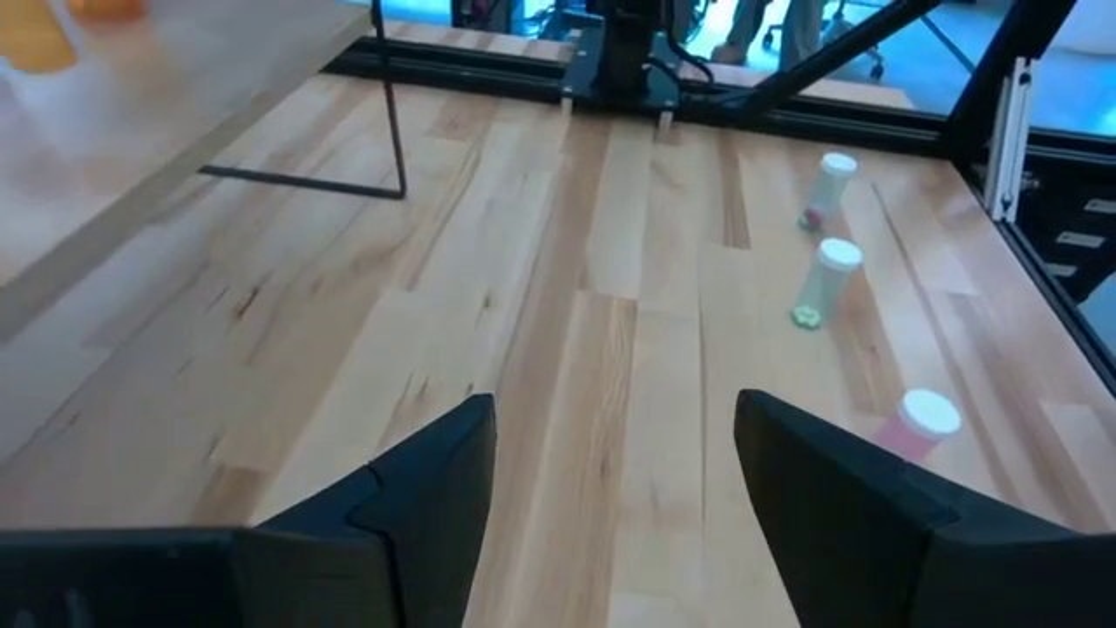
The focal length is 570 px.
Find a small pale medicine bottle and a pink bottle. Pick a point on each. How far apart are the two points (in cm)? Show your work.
Small pale medicine bottle: at (839, 259), depth ≈ 35.7 cm
Pink bottle: at (925, 421), depth ≈ 26.8 cm
Difference across the image ≈ 8.7 cm
Depth difference = 35.7 - 26.8 = 8.9 cm
Straight-line distance = sqrt(difference across the image^2 + depth difference^2) = sqrt(8.7^2 + 8.9^2) = 12.4 cm
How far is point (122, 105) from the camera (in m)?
0.25
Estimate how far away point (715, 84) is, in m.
0.64
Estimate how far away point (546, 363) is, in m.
0.36
